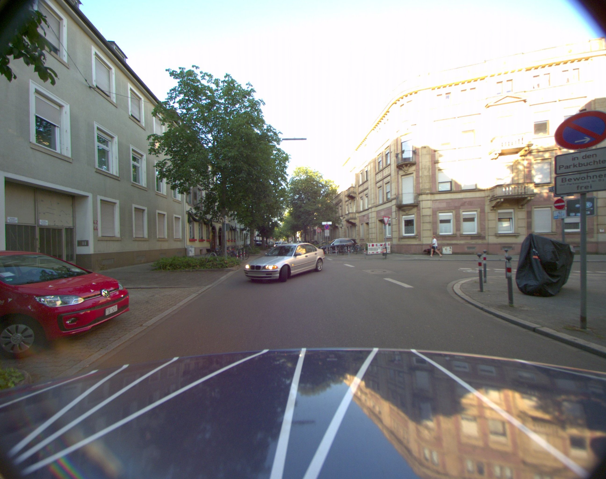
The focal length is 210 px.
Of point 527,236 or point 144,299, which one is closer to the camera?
point 144,299

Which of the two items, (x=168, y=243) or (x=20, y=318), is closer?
(x=20, y=318)

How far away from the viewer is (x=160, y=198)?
16.3 m

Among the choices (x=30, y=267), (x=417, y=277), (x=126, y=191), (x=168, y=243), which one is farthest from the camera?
(x=168, y=243)

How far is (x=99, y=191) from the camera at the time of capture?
429 inches

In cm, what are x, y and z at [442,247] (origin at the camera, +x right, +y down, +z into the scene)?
(1135, 49, 1744)

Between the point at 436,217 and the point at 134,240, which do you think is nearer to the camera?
the point at 134,240

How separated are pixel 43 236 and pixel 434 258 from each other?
73.5ft

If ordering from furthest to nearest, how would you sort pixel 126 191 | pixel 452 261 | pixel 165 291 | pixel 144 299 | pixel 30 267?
pixel 452 261 > pixel 126 191 > pixel 165 291 > pixel 144 299 > pixel 30 267

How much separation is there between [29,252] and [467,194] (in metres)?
25.7

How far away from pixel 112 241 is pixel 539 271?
17424 mm

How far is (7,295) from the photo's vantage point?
3.09 meters

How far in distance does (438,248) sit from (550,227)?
812cm

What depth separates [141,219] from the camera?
47.0 feet

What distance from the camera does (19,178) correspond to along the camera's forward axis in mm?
7586

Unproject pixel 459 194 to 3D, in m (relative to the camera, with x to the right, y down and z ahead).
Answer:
(12.48, -3.77, 17.10)

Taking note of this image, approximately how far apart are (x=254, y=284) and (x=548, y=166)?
2237 centimetres

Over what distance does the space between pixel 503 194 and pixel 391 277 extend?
43.6 ft

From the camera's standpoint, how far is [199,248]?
23741mm

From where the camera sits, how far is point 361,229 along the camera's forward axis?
28.7 metres

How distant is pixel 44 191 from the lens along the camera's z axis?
8704mm

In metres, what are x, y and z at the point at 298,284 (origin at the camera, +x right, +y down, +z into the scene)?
(-0.20, 1.57, 7.85)

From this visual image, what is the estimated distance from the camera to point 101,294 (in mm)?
3871
